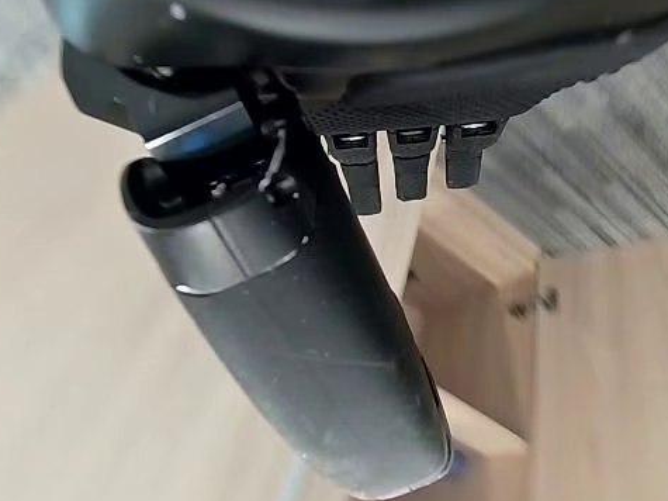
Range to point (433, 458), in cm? 9.3
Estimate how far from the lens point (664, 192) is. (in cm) 67.6
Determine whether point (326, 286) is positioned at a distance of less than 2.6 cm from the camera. No
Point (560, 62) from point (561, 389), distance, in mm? 743
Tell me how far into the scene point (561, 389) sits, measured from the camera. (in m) 0.664
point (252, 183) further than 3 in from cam No
